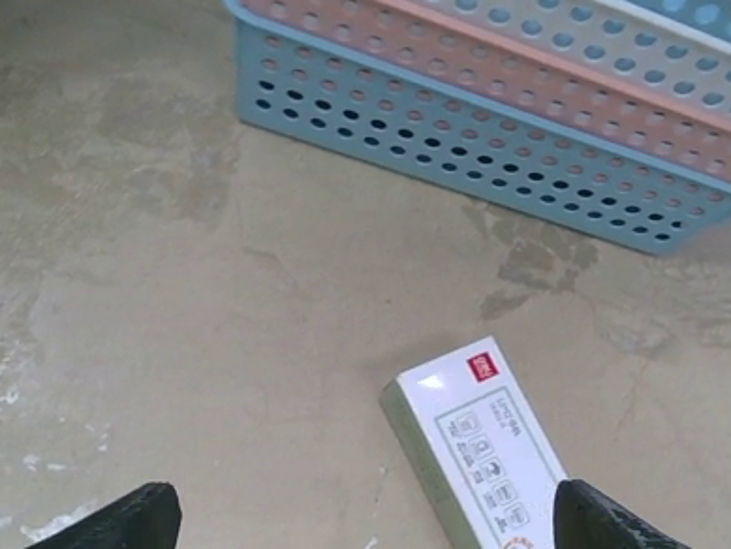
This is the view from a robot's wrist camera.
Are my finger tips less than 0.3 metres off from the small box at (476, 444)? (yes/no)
yes
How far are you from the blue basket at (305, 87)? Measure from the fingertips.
272 millimetres.
